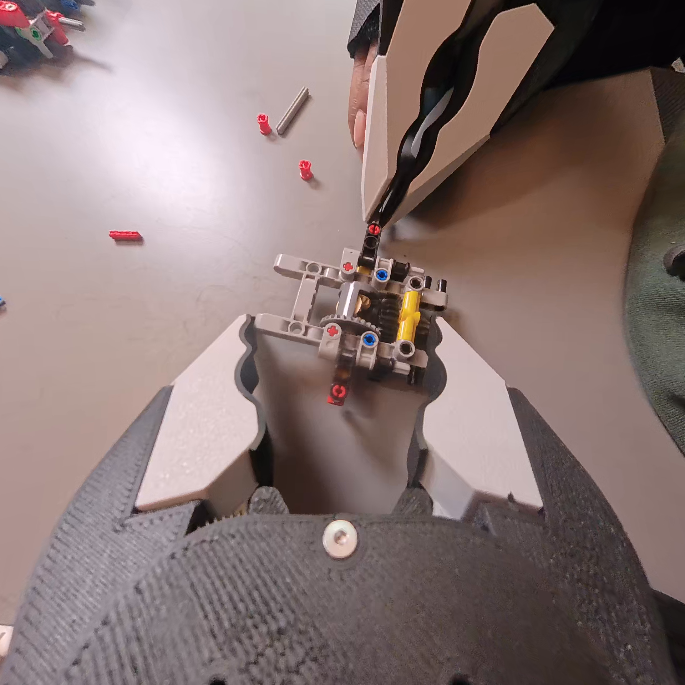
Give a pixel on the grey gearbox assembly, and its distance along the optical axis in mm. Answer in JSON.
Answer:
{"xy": [358, 315], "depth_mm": 133}

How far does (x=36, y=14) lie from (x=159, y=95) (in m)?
0.085

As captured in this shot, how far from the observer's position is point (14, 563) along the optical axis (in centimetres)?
12.2

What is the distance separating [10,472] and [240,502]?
14.2 centimetres

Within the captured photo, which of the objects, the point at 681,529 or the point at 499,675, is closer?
the point at 499,675

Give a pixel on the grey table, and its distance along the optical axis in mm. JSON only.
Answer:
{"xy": [148, 333], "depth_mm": 150}

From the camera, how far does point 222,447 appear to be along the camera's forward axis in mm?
70

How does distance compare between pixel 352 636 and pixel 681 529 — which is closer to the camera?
pixel 352 636

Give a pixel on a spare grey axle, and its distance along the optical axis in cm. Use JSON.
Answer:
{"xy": [293, 110], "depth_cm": 18.4}

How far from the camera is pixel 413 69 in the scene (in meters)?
0.119

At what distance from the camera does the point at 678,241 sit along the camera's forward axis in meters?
0.147

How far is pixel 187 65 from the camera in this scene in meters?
0.200

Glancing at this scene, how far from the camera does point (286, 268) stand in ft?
0.452

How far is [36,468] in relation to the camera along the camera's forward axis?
0.432 ft

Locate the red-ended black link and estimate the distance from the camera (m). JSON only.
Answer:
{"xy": [371, 243], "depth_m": 0.140}

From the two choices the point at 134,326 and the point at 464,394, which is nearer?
the point at 464,394

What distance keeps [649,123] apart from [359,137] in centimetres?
20.2

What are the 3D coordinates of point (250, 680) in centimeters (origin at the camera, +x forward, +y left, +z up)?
(3.7, 1.2, -4.3)

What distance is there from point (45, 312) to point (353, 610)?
0.655 ft

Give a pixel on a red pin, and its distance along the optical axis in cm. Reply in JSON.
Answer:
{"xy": [126, 236], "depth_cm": 16.0}

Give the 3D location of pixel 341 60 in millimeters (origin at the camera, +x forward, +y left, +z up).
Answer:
(203, 1, 199)

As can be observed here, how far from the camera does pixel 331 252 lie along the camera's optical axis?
0.164m
